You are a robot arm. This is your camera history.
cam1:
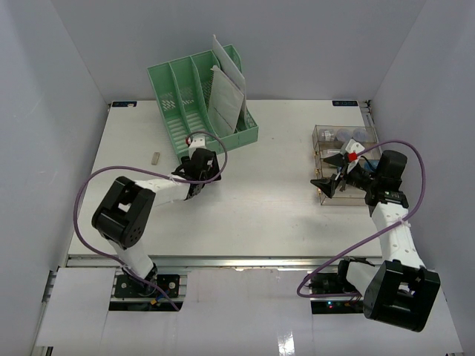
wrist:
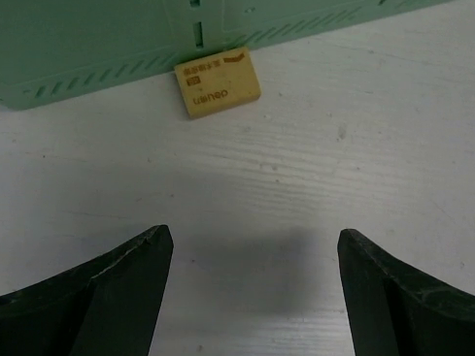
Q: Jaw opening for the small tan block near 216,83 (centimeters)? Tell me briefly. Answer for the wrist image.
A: 2.3 cm wide.
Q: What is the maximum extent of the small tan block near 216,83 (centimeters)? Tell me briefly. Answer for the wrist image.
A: Somewhere around 3.3 cm.
